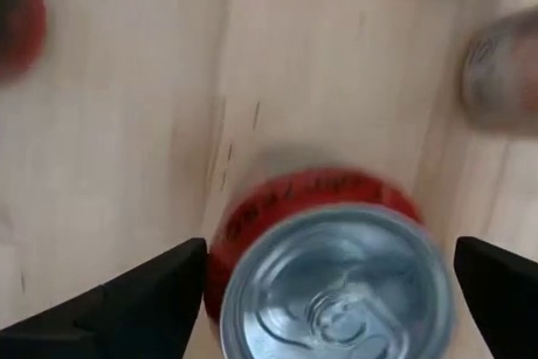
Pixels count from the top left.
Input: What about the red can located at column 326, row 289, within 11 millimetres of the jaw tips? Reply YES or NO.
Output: NO
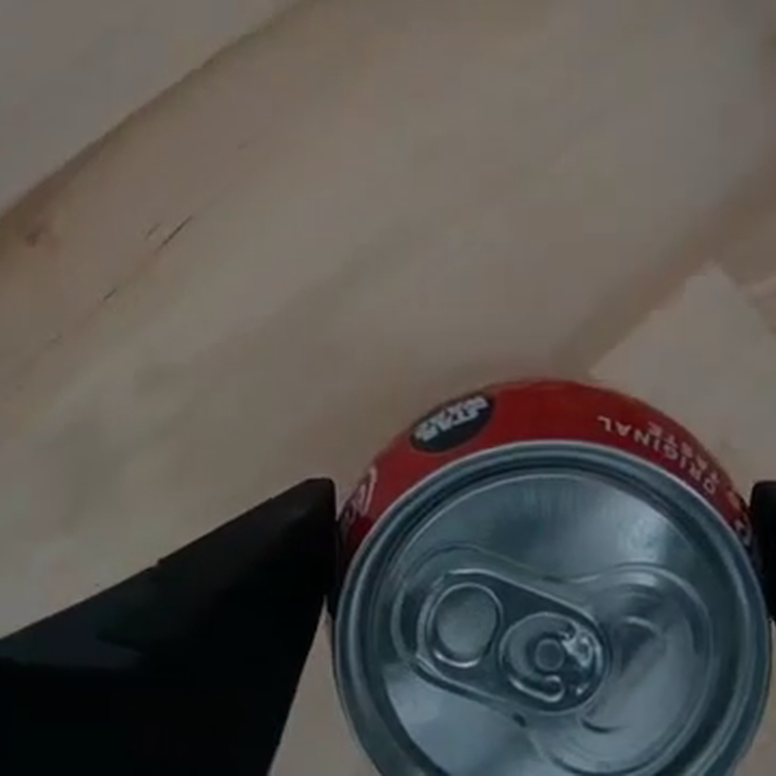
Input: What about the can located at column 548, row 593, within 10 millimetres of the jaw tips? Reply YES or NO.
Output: NO
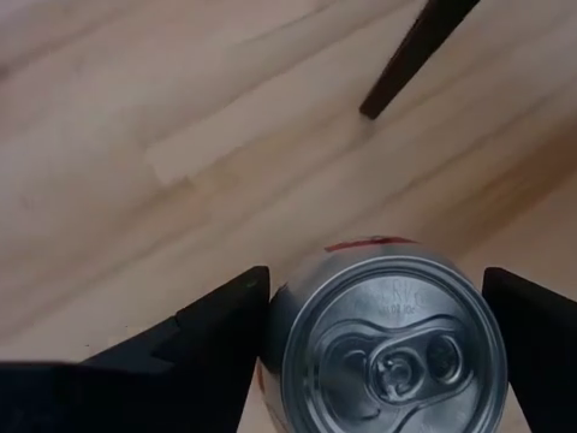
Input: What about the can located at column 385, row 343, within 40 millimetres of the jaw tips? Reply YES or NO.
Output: YES
